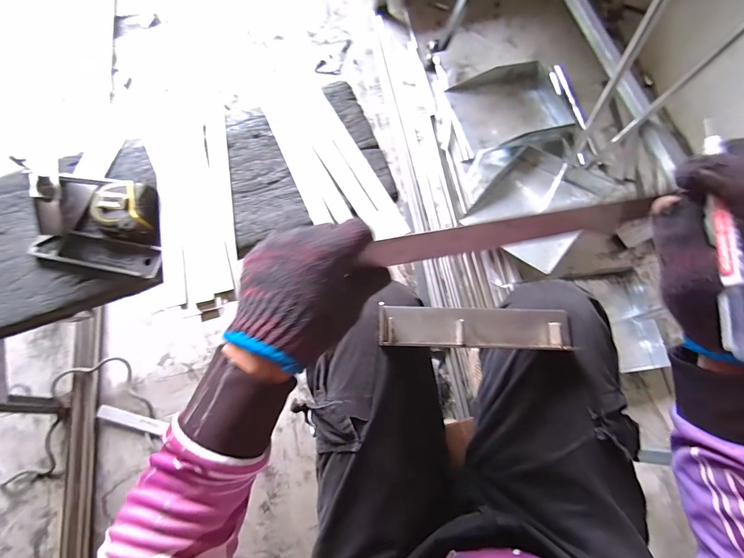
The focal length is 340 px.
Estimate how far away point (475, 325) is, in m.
0.349
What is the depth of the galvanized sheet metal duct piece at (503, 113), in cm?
104.3
